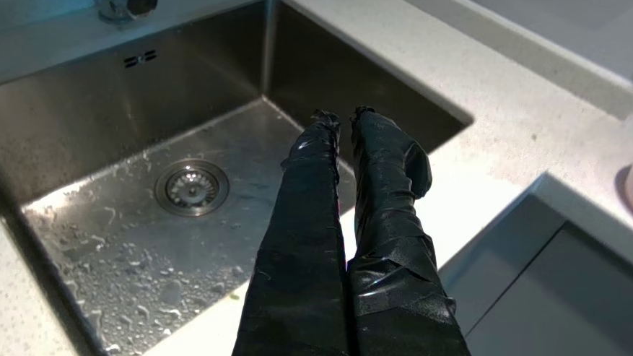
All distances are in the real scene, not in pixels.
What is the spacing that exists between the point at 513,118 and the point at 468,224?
0.665 feet

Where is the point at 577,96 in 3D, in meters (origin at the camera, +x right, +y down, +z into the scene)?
(0.353, -0.111, 0.655)

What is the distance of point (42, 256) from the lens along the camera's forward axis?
592 millimetres

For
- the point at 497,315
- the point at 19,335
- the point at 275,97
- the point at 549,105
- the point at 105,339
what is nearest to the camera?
the point at 19,335

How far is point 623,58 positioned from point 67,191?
77.4cm

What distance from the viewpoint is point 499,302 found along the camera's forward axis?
72.0cm

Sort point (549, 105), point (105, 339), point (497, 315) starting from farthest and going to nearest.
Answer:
point (497, 315) > point (549, 105) > point (105, 339)

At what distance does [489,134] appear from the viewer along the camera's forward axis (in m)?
0.573

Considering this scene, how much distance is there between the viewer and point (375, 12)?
29.07 inches

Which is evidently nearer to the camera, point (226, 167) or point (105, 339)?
point (105, 339)

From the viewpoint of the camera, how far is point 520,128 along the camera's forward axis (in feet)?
1.936

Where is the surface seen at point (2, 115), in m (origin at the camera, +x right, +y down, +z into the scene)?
(-0.383, -0.076, 0.549)

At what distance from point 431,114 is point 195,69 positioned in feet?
1.197

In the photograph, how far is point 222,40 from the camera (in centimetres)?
73.3

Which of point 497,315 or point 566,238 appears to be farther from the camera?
point 497,315

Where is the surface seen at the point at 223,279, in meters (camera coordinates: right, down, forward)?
(-0.125, 0.136, 0.628)

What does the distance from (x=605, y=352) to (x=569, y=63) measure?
37.8 cm

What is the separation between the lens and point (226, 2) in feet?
2.330

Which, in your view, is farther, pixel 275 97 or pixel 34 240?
pixel 275 97

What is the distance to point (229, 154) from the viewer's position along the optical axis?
78.2 centimetres

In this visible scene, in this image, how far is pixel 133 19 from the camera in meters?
0.584

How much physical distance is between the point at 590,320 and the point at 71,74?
0.733m

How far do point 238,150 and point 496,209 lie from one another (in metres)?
0.441
